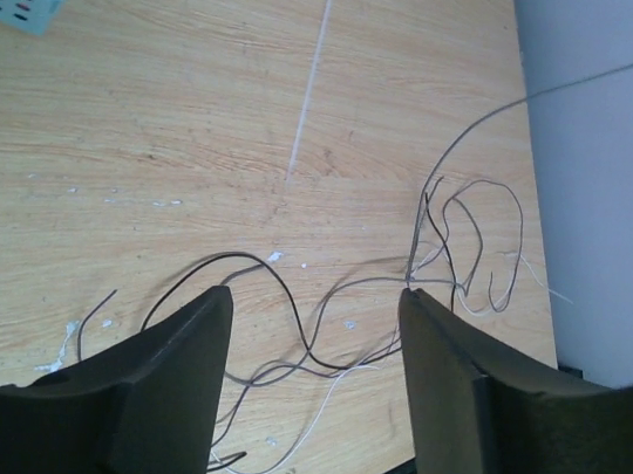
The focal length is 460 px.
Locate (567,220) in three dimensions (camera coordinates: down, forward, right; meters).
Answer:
(-0.029, 0.802, 0.440)

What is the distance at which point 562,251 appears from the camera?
81.1 cm

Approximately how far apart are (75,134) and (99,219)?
0.066 metres

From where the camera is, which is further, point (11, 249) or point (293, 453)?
point (293, 453)

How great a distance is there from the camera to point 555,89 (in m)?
0.809

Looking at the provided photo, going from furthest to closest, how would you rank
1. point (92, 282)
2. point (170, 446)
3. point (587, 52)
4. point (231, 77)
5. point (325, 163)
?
point (587, 52) → point (325, 163) → point (231, 77) → point (92, 282) → point (170, 446)

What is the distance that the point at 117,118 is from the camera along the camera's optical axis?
1.183 ft

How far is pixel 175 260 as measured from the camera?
377mm

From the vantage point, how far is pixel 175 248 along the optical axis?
14.90 inches

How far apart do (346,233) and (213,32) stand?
236mm

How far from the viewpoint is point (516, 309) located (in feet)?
2.267

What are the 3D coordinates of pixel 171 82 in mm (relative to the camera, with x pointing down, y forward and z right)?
(-132, 391, -124)

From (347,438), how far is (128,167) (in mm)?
338

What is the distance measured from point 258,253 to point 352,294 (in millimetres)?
123

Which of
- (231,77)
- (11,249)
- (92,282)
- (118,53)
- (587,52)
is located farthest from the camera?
(587,52)

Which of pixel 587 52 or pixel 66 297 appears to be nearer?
pixel 66 297

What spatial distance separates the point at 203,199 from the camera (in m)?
0.399

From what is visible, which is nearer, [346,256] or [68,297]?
[68,297]

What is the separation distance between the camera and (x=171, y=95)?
0.390m

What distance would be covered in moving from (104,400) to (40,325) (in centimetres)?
30.3

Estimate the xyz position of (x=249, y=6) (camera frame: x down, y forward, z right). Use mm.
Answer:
(-224, 448, -66)

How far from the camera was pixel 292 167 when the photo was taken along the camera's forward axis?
1.514 ft

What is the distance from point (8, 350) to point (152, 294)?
0.103 metres
